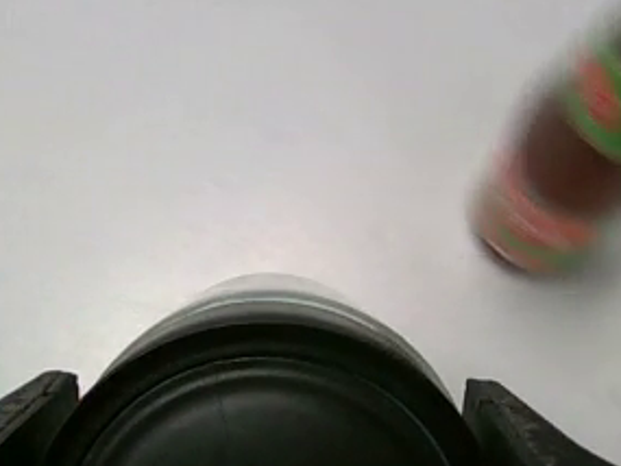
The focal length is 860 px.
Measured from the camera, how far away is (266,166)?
1.238 feet

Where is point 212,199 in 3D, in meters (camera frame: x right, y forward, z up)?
(-0.043, 0.374, 0.014)

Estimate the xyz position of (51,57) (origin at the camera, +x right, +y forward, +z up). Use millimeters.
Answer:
(-117, 391, 79)

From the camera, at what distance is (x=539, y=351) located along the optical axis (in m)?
0.356

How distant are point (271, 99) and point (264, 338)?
0.281m

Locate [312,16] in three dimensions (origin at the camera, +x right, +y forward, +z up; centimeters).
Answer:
(0.1, 39.6, 9.8)

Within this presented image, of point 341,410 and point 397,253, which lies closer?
point 341,410

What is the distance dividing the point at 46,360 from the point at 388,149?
0.565ft

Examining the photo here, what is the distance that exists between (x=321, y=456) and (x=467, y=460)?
0.020 m

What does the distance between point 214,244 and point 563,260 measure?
0.482 ft

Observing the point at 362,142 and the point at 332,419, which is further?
the point at 362,142

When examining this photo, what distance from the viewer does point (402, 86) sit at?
0.387 metres

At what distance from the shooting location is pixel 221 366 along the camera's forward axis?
0.372ft

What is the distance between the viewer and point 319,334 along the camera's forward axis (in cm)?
11.6

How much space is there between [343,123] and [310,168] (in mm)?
26

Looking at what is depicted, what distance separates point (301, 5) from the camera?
0.397 meters

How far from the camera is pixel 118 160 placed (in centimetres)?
37.8

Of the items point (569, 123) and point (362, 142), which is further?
point (362, 142)

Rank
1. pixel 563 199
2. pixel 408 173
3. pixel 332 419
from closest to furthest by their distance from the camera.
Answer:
pixel 332 419, pixel 563 199, pixel 408 173

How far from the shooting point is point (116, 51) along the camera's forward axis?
15.43 inches

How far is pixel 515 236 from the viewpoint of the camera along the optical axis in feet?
1.055

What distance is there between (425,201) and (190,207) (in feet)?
0.334

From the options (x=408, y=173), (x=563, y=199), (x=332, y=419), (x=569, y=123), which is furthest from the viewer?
(x=408, y=173)
